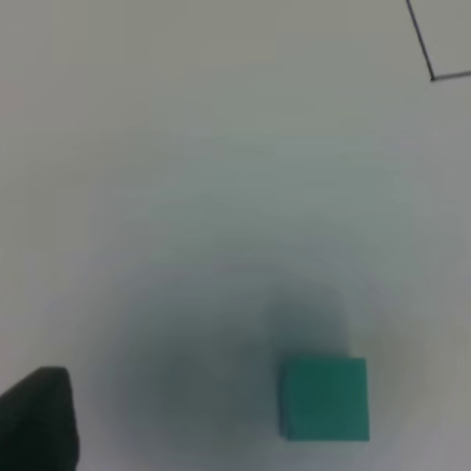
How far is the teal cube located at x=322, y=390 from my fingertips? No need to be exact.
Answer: about 7 in
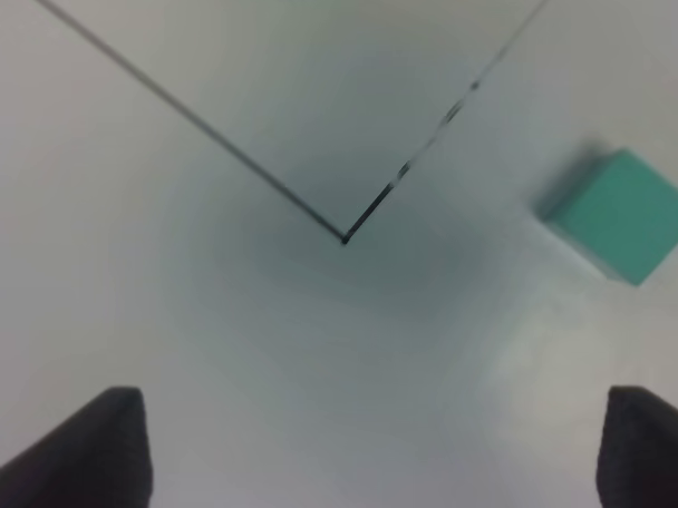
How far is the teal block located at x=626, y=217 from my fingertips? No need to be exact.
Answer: about 7 in
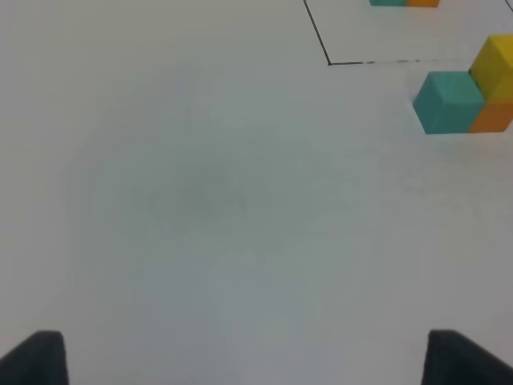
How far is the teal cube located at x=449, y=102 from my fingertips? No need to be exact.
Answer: about 16 in
